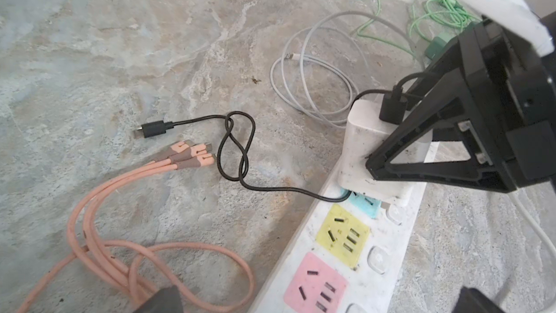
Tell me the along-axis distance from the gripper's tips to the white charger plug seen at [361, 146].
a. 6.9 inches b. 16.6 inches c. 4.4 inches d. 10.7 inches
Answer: c.
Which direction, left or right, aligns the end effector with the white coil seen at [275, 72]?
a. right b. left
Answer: b.
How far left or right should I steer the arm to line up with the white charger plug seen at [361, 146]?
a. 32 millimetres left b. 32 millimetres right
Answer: b.
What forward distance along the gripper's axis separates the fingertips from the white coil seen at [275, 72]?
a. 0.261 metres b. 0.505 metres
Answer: a.
